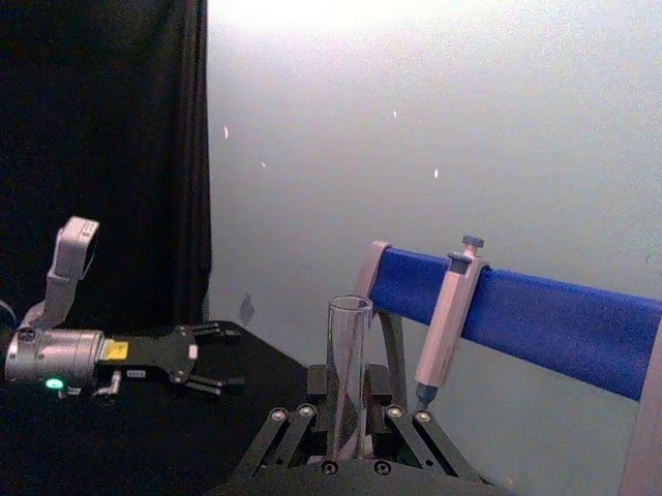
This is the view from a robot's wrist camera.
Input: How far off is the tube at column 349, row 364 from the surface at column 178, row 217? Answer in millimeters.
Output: 991
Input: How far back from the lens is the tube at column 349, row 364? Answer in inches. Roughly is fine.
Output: 6
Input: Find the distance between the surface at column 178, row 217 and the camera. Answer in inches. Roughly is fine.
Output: 41
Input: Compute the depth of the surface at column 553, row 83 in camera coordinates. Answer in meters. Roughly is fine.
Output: 0.41
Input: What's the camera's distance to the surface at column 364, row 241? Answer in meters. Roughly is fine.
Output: 0.64
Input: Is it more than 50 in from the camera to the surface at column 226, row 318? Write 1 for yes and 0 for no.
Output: 0
